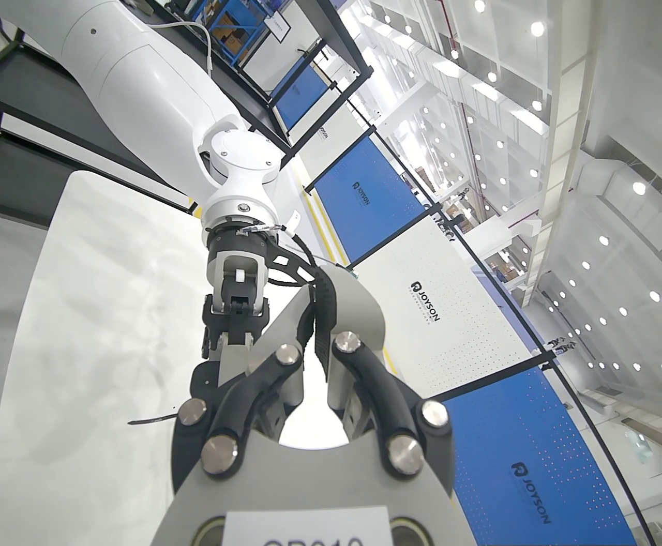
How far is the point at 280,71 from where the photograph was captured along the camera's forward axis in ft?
6.41

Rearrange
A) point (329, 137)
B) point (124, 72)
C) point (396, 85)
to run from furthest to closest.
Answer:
point (396, 85) → point (329, 137) → point (124, 72)

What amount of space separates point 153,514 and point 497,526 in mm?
1369

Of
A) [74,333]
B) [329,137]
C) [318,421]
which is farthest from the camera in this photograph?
[329,137]

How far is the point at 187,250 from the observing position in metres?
0.42

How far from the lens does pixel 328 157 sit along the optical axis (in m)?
1.88

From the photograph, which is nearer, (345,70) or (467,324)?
(467,324)

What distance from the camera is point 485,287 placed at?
124.3 centimetres

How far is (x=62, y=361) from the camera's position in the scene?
9.20 inches

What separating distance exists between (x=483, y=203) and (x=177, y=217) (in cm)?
435.0

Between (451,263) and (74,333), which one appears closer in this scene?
(74,333)

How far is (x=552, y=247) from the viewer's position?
3.79 m

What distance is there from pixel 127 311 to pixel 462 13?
4100mm

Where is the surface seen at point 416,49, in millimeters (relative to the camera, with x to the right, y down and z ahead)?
(1077, -2556, 3017)

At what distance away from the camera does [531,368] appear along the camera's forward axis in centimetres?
103.9

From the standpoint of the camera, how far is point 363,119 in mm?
1809

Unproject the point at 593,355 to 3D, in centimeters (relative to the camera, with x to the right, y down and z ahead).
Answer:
(450.2, 163.1, 400.3)

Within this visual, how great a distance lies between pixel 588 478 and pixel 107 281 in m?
1.49

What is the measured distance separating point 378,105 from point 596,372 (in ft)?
18.07

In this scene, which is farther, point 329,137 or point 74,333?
point 329,137

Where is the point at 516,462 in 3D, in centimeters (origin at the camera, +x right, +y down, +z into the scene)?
(76.6, 82.5, 96.2)

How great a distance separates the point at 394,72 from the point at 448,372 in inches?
147.70

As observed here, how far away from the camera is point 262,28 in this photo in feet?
5.70
